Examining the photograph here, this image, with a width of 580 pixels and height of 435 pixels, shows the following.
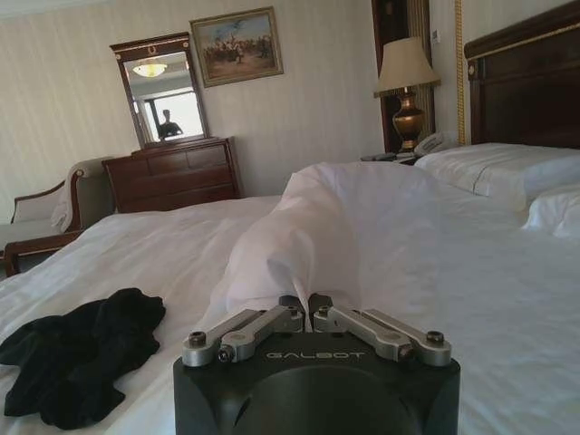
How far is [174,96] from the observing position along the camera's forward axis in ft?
11.443

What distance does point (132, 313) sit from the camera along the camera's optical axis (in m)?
0.672

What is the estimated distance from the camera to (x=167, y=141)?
360.2 centimetres

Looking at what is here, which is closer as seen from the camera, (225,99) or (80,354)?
(80,354)

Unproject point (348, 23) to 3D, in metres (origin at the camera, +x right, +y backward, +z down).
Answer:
(0.614, -3.430, -1.921)

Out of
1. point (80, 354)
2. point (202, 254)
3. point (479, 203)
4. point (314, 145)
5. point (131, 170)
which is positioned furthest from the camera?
point (314, 145)

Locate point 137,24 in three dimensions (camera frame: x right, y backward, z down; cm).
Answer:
(-139.9, -333.0, -186.0)

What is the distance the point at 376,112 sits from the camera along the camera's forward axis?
3667 millimetres

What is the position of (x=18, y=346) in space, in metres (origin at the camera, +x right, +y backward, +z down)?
(-0.485, -0.640, 0.230)

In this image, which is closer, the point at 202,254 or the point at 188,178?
the point at 202,254

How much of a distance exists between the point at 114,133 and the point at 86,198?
0.821m

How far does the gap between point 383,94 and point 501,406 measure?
230.4cm

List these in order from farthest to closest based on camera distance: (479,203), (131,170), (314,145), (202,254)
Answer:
1. (314,145)
2. (131,170)
3. (479,203)
4. (202,254)

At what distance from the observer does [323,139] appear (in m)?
3.713

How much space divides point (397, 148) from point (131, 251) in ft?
10.090

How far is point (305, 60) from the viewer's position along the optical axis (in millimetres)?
3501

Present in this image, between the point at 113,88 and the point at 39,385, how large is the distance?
3.557 meters

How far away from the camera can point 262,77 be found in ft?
11.536

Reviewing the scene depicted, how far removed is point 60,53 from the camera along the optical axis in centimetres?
335.5

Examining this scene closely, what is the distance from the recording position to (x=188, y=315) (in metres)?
0.743

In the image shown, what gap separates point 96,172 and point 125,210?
0.418m

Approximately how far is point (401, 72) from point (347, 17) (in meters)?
1.564

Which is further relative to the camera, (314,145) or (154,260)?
(314,145)
